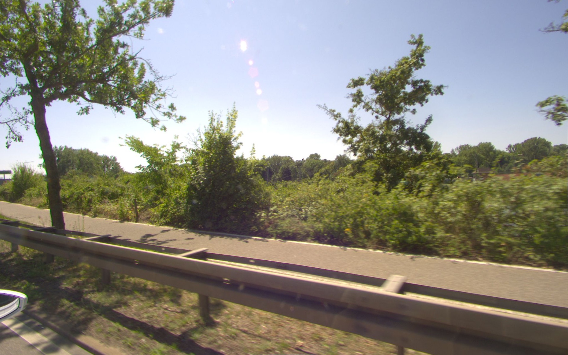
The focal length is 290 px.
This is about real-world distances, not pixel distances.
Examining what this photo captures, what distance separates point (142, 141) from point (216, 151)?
19.9 feet

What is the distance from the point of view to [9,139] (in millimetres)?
14357

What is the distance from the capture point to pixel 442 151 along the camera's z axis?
39.9ft

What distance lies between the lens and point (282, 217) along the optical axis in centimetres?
740

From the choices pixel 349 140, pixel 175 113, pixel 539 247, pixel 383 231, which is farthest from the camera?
pixel 349 140

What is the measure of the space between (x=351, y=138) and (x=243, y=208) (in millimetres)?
7859

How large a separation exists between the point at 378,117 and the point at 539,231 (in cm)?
839

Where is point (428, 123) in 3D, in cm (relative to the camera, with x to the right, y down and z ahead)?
(555, -220, 1117)

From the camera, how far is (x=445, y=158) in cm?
1216

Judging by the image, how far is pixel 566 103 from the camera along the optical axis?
5767 millimetres

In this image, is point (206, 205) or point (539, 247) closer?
point (539, 247)

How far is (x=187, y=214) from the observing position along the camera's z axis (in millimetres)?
8381

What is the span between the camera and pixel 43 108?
6.62m

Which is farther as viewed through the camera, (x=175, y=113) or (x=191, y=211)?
(x=191, y=211)

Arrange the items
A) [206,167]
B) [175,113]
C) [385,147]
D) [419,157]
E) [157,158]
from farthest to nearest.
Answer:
[157,158] > [419,157] > [385,147] > [206,167] > [175,113]

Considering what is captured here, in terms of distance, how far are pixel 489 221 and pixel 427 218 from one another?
996 millimetres

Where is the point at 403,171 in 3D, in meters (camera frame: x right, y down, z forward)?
(5.42, -0.51, 13.27)

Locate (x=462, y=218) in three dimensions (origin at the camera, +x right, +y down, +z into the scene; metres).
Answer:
(3.08, 0.59, 5.01)

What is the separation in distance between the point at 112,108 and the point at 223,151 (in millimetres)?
4036

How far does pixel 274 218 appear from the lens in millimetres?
7261

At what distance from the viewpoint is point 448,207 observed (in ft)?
18.4

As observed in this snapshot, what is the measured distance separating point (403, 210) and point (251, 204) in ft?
15.3

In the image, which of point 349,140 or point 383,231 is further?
point 349,140
